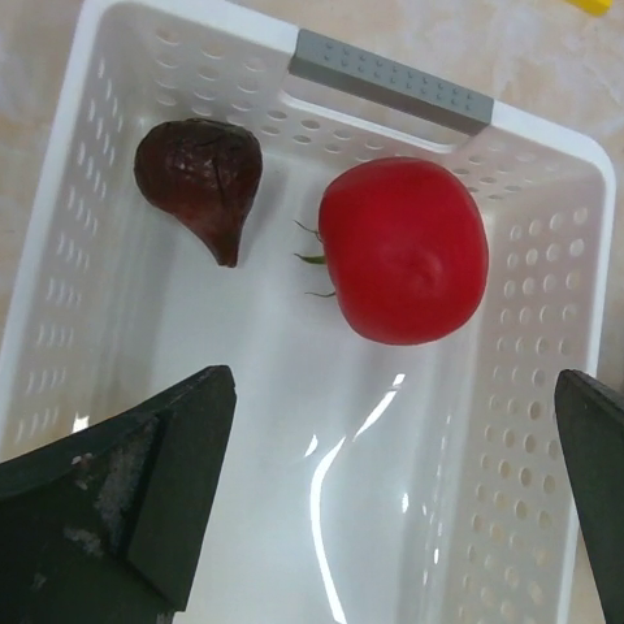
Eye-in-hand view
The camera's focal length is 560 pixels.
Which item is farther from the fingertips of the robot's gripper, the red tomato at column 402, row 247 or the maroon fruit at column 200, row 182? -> The maroon fruit
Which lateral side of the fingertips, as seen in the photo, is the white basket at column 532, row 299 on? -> Right
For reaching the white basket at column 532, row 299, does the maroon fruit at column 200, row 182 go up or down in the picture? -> Down
